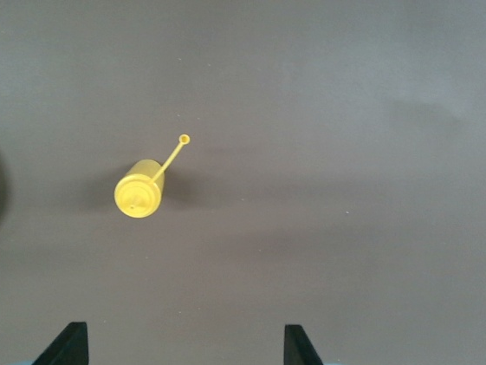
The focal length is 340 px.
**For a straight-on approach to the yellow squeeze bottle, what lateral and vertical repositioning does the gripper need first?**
Needs 6.1 centimeters left and 5.6 centimeters up to point at the yellow squeeze bottle.

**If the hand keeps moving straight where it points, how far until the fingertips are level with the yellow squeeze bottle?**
Approximately 18.4 centimeters.

